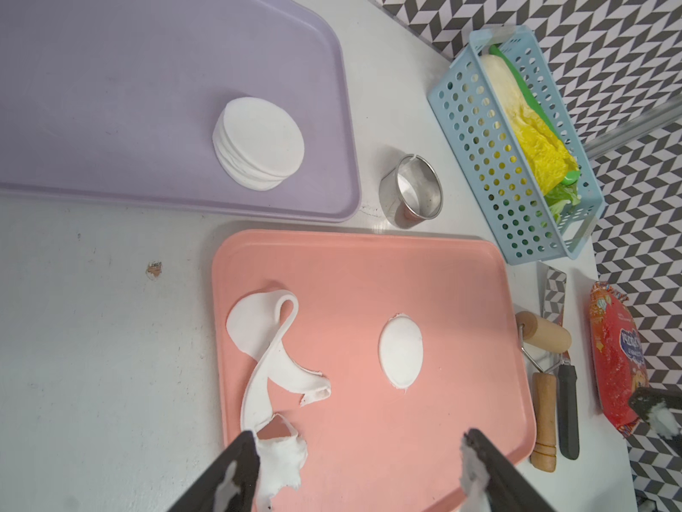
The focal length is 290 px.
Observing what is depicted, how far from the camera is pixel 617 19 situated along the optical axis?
47.8cm

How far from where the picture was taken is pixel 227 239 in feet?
0.786

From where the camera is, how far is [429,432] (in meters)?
0.308

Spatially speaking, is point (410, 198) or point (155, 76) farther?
point (410, 198)

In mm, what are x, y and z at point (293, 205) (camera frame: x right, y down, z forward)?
(-46, -46, 286)

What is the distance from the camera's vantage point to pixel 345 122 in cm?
34.6

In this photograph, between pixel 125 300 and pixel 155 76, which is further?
pixel 155 76

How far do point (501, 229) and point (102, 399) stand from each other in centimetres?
48.5

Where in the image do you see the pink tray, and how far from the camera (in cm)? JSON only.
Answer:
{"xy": [355, 266], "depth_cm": 30.8}

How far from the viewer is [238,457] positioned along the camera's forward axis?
0.077m

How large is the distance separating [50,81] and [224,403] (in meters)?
0.250

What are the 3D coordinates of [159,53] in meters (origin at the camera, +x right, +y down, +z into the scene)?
(-0.156, -0.162, 0.251)

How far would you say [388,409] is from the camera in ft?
0.949

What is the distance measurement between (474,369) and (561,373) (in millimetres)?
210

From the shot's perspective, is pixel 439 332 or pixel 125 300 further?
pixel 439 332

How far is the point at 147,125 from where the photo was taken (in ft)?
0.764

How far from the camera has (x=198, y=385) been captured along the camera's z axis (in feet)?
0.687

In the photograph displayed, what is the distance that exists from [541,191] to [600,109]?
1.514 ft
